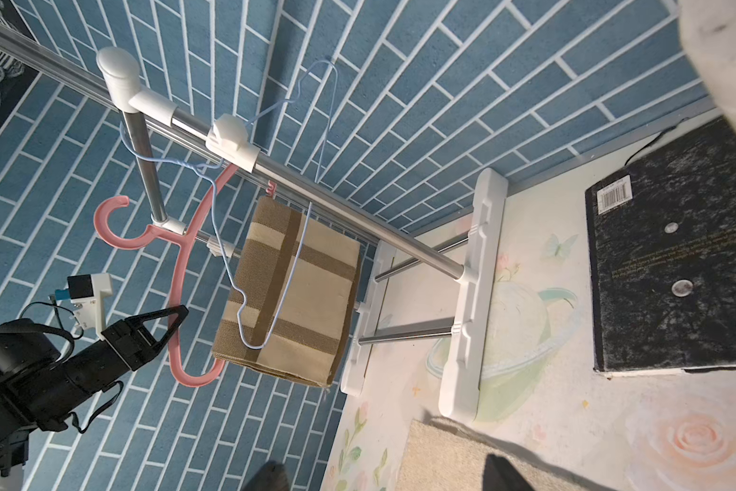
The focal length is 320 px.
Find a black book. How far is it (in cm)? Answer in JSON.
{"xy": [709, 280], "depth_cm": 26.4}
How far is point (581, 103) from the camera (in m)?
0.40
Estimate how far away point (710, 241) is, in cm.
27.3
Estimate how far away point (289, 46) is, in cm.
44.5
